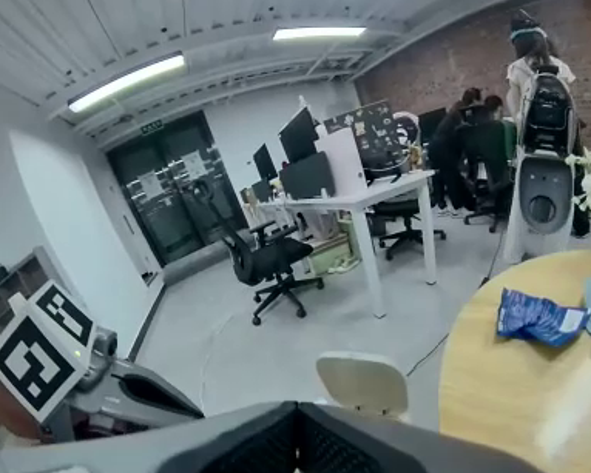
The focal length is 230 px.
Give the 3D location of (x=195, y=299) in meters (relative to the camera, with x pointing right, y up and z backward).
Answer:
(-1.260, -0.752, -2.686)

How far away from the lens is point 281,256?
1.557m

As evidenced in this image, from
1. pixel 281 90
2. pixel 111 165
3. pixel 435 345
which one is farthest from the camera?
pixel 281 90

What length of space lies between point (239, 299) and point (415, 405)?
1869 millimetres

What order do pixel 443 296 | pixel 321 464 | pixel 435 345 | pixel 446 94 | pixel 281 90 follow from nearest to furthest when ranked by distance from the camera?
pixel 321 464
pixel 435 345
pixel 443 296
pixel 446 94
pixel 281 90

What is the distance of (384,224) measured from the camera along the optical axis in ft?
8.970

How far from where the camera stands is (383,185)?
1244 millimetres

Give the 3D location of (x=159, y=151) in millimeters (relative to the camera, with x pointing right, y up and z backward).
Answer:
(-2402, 1607, -3883)

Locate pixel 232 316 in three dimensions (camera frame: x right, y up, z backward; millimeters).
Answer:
(-580, -712, -1972)

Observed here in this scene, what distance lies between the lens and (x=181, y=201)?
13.550 feet

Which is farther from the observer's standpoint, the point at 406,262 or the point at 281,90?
the point at 281,90

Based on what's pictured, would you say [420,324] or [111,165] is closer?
[420,324]

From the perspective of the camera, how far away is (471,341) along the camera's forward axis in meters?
0.221

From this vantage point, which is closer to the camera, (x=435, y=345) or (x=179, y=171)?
(x=435, y=345)

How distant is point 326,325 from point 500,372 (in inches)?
52.98

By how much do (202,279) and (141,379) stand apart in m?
3.459

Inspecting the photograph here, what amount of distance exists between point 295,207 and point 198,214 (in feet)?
9.713

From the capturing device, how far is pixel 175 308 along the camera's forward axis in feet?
8.626

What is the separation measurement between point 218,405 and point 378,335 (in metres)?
0.999

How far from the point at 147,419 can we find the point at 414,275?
1.851 meters

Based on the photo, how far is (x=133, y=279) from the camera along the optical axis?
2.661 m

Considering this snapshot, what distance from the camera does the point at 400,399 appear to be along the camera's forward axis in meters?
0.366

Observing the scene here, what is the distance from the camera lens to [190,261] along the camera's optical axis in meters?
4.011
